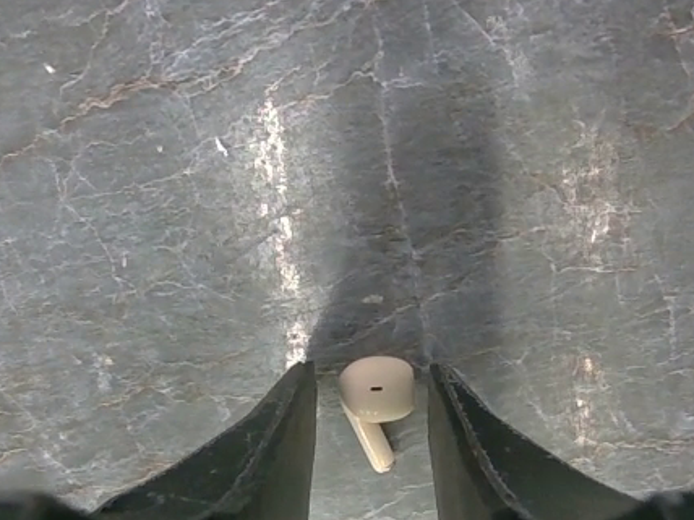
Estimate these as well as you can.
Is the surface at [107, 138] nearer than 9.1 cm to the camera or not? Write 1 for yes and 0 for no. 0
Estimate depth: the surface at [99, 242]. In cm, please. 15.4 cm
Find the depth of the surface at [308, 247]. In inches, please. 5.8 in
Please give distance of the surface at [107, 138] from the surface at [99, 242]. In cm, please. 2.5 cm
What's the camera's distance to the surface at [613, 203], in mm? 133 mm
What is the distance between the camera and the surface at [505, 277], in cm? 14.1 cm
